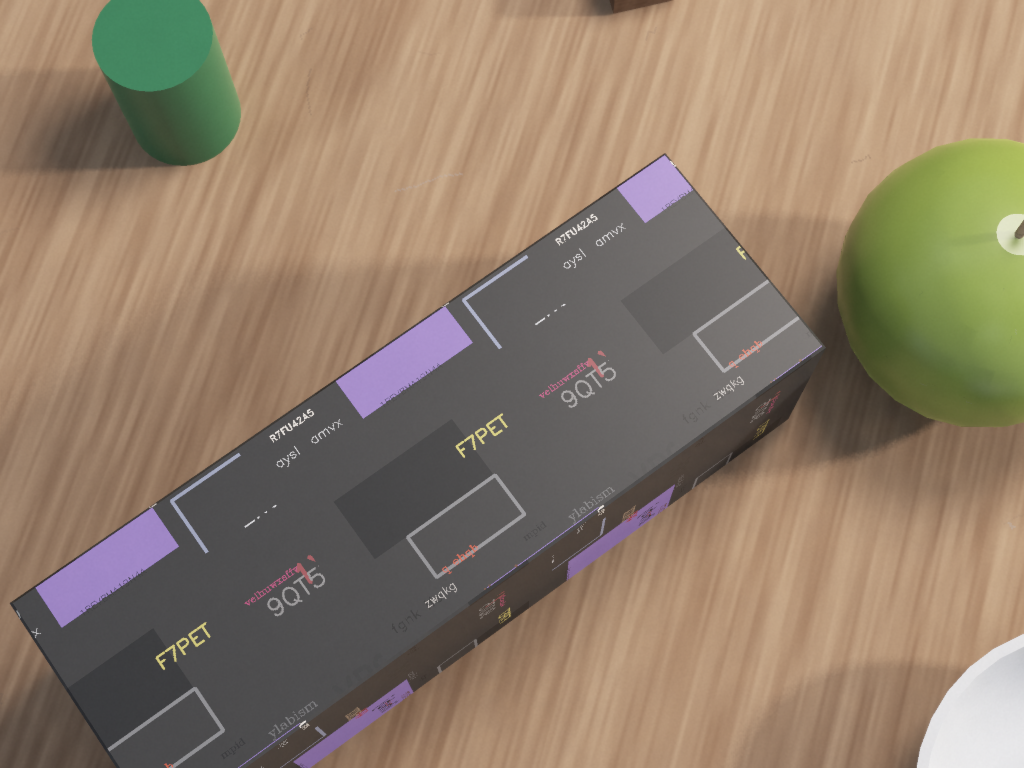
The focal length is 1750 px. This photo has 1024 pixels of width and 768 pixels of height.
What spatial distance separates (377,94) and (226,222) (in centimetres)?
6.3

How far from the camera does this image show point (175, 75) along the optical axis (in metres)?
0.50

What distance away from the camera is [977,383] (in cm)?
46.5

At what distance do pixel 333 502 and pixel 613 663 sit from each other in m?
0.11

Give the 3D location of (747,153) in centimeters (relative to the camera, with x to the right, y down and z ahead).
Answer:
(7.3, -7.2, 54.5)

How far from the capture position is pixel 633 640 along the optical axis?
1.646 feet

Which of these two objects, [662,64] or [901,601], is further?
[662,64]

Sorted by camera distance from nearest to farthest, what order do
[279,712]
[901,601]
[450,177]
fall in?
[279,712] → [901,601] → [450,177]

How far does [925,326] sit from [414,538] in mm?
146

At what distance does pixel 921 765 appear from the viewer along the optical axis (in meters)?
0.46

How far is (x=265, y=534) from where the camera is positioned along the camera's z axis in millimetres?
440

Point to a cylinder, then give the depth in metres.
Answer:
[168, 77], 0.497 metres

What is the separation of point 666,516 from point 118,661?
166 mm

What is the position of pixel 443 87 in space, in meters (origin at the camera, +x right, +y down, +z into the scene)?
(-0.022, -0.094, 0.553)

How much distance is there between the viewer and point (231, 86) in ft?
1.75

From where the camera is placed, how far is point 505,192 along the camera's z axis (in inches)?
21.35

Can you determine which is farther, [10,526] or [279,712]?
[10,526]

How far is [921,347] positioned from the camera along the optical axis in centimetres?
46.6
